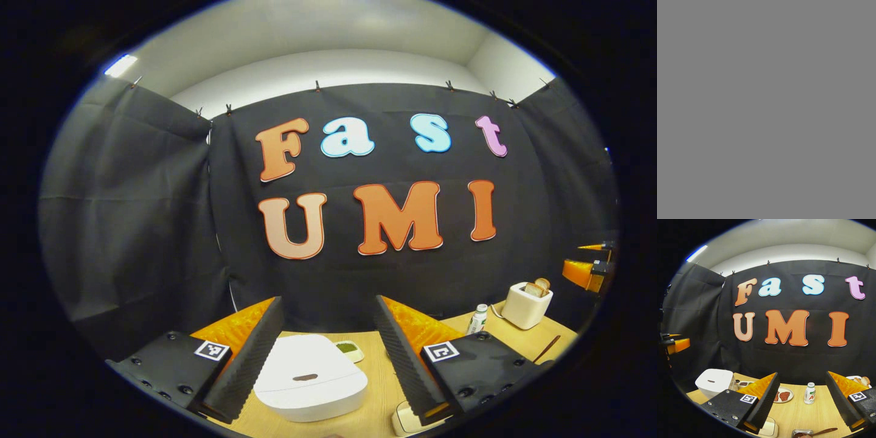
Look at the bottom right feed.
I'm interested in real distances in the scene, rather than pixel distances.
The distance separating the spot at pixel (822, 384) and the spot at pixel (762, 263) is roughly 167.5 centimetres.
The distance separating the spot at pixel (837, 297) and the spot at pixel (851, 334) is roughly 38.3 centimetres.
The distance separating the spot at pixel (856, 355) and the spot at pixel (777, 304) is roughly 86.3 centimetres.
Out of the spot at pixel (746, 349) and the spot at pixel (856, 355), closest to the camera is the spot at pixel (856, 355).
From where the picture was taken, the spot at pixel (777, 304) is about 83.4 centimetres away.
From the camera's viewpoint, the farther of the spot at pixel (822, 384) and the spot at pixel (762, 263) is the spot at pixel (762, 263).
